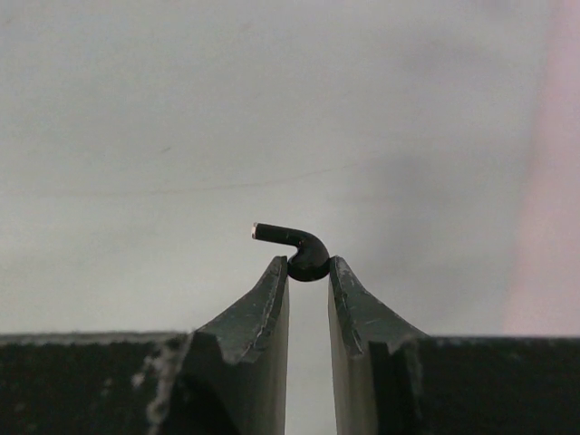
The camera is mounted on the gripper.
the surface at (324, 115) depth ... 34 cm
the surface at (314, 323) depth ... 38 cm
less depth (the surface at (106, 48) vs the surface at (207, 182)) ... The surface at (106, 48)
